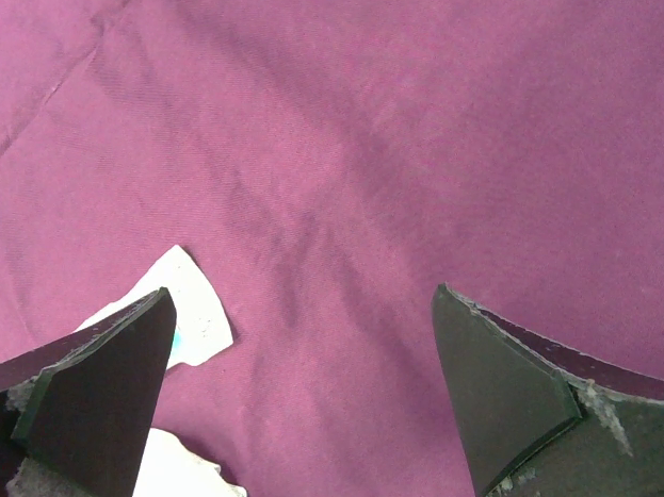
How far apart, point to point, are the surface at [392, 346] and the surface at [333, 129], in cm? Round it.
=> 11 cm
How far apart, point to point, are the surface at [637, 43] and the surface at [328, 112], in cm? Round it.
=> 13 cm
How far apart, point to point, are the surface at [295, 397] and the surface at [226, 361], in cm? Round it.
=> 4 cm
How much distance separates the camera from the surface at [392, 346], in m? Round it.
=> 0.21 m
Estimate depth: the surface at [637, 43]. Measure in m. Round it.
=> 0.19 m
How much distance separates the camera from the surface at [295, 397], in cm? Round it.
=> 22 cm
